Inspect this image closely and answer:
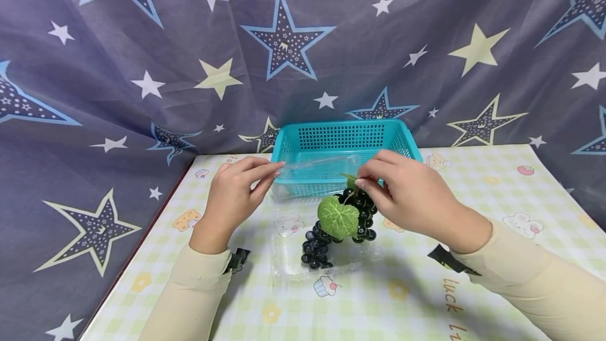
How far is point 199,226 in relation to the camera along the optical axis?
1.250 feet

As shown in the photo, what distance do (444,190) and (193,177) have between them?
666 mm

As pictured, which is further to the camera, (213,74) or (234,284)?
(213,74)

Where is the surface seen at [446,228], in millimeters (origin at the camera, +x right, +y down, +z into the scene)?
(164, 73, 272)

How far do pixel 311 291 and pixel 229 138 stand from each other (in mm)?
539

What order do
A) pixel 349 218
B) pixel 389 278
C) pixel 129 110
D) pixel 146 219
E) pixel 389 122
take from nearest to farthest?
pixel 349 218 → pixel 389 278 → pixel 129 110 → pixel 146 219 → pixel 389 122

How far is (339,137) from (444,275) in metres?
0.469

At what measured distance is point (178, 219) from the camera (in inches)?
24.90

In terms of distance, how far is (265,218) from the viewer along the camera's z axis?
0.594 m

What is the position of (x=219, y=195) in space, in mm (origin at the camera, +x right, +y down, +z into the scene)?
(-129, 43, 380)

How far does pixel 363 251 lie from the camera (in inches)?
20.21

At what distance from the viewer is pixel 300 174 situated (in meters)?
0.689

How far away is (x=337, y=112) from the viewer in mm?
678

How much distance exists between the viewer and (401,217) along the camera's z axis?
0.955 ft

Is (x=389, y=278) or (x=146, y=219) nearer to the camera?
(x=389, y=278)

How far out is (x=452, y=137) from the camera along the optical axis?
689 mm

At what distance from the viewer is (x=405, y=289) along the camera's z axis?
442mm

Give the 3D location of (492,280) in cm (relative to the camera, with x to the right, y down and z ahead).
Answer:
(21.3, 13.7, 26.7)

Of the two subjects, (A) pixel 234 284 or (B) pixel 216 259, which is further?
(A) pixel 234 284

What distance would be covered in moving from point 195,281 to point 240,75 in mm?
498

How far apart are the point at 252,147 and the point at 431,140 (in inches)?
21.89

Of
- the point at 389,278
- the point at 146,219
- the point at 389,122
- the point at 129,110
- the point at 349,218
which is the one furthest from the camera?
the point at 389,122

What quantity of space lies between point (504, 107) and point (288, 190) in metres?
0.610
